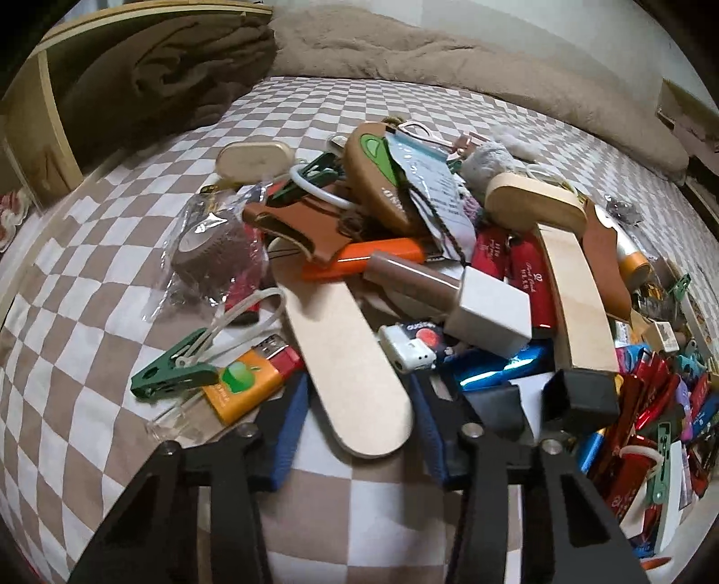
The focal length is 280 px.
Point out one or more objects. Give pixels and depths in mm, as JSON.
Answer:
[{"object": "orange lighter", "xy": [247, 382], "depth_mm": 109}, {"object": "green clip", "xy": [173, 375], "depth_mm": 101}, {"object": "flat wooden paddle", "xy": [346, 359], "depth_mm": 117}]

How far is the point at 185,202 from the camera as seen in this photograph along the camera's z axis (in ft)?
0.659

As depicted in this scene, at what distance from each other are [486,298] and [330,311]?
73 mm

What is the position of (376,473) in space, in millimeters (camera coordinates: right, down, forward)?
(8, 68, 99)

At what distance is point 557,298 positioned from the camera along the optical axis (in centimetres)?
12.2

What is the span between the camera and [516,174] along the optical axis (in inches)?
6.66

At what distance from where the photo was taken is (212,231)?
0.129 meters

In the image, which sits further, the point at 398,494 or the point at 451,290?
the point at 451,290

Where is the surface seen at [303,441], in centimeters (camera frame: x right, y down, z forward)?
(-2.2, 5.6, 10.4)

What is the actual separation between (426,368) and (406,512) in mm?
64

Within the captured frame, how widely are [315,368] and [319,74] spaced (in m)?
0.857

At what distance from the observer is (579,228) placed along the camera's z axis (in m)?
0.152

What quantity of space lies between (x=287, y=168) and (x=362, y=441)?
0.213 metres

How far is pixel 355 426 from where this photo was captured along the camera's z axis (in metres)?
0.100

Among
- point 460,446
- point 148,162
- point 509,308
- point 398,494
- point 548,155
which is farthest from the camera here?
point 548,155

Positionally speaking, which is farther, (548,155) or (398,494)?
(548,155)

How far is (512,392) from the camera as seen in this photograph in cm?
10.3

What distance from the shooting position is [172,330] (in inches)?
5.01
